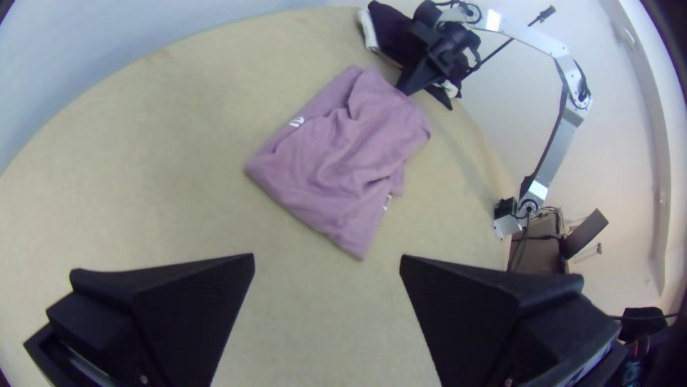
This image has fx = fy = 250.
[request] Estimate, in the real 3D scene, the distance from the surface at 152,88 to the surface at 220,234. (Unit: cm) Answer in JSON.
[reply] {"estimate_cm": 21.2}
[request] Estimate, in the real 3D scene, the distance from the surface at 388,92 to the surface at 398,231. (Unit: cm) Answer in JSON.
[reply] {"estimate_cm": 24.2}
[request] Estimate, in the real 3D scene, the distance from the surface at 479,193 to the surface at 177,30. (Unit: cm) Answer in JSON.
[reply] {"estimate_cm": 69.2}
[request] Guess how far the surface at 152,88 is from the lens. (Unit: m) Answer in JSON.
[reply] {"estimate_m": 0.235}
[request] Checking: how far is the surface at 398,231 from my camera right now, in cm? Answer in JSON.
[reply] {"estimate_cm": 32.9}
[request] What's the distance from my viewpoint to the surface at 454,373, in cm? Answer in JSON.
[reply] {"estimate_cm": 5.7}
